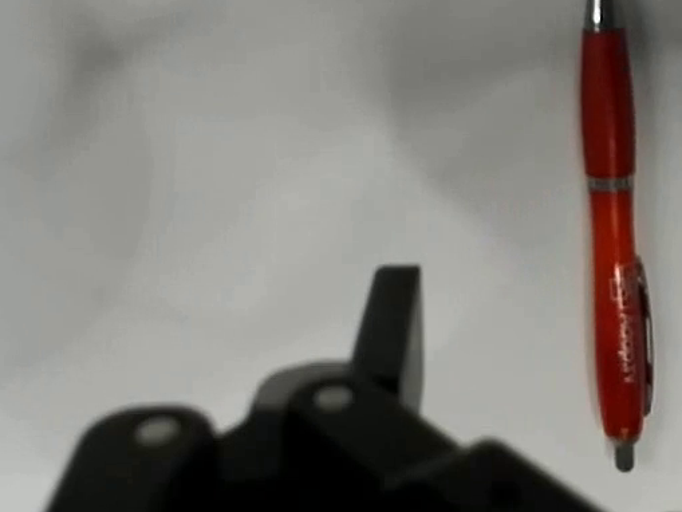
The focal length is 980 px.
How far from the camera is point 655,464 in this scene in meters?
0.28

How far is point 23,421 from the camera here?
0.31 meters

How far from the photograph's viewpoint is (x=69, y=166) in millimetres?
277

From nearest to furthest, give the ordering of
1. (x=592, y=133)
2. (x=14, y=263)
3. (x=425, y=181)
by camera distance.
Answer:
(x=592, y=133) → (x=425, y=181) → (x=14, y=263)

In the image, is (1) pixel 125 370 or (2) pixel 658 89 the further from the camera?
(1) pixel 125 370

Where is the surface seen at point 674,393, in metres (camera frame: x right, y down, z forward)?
(0.094, 0.039, 0.270)

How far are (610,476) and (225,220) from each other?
0.433ft

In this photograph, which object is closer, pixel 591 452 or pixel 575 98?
pixel 575 98

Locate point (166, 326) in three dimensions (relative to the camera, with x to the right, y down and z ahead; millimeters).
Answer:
(-47, 19, 289)

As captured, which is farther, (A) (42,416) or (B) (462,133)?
(A) (42,416)

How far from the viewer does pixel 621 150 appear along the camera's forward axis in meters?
0.24

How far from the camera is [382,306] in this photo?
5.60 inches

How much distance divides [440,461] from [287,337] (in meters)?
0.19

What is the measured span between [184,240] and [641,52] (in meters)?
0.13

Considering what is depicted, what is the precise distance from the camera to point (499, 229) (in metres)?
0.26

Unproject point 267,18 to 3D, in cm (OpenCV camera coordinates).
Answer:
(-1.8, -6.1, 25.3)

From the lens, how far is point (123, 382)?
29.8 centimetres

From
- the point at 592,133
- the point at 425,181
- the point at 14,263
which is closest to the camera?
the point at 592,133

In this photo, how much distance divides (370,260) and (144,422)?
16.2 centimetres

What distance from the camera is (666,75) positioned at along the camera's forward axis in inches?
9.40

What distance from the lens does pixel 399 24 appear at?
24.7cm

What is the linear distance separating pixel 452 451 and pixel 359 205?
0.17m

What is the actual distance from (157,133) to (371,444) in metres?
0.18
